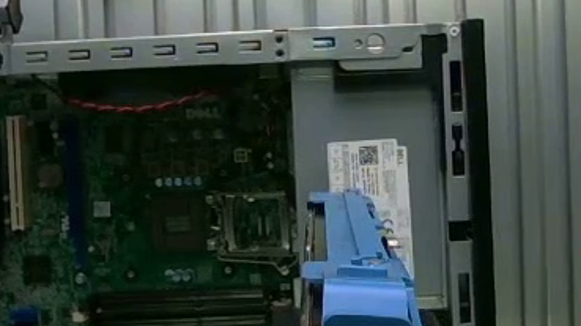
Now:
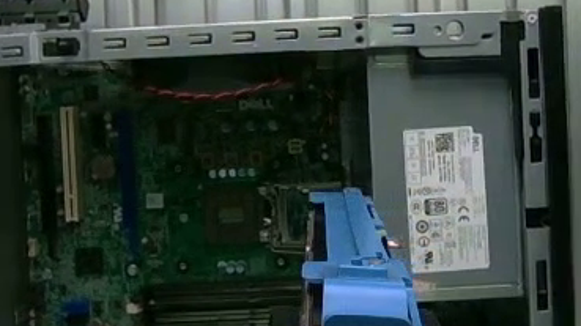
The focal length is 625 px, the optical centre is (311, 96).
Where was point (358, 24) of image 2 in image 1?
[278, 37]
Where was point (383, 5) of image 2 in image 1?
[330, 13]
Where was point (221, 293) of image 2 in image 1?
[168, 302]
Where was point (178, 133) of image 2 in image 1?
[125, 141]
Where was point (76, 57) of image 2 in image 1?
out of view
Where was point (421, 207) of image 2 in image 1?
hidden
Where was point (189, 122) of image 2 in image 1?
[136, 130]
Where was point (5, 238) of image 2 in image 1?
out of view
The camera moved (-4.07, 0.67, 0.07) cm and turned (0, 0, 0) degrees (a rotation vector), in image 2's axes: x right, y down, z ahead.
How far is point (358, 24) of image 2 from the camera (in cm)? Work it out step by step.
In image 1: (278, 37)
Lens distortion: small
Corrected for the turn = (278, 37) rotated by (0, 0, 0) degrees = (278, 37)
Disparity in x = 278 - 358 = -80 px
Pixels from centre = 278 - 311 = -33 px
Depth = (focal length * move right - pixels from centre * move ahead) / disparity = (625 * (-4.07) - (-33) * 0.07) / (-80) = (-2543.75 - (-2.31)) / (-80) = -2541.44 / (-80) = 31.8 cm
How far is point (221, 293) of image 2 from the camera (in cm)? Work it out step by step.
In image 1: (168, 302)
Lens distortion: small
Corrected for the turn = (168, 302) rotated by (0, 0, 0) degrees = (168, 302)
Disparity in x = 168 - 221 = -53 px
Pixels from centre = 168 - 311 = -143 px
Depth = (focal length * move right - pixels from centre * move ahead) / disparity = (625 * (-4.07) - (-143) * 0.07) / (-53) = (-2543.75 - (-10.01)) / (-53) = -2533.74 / (-53) = 47.8 cm
